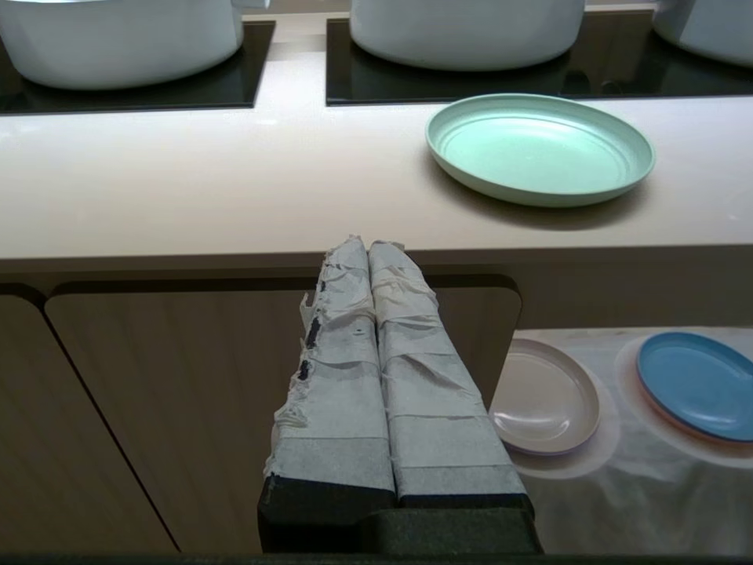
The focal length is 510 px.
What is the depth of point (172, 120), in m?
0.567
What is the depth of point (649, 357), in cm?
80.3
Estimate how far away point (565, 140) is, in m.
0.505
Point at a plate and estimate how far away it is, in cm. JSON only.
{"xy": [540, 147], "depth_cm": 49.9}
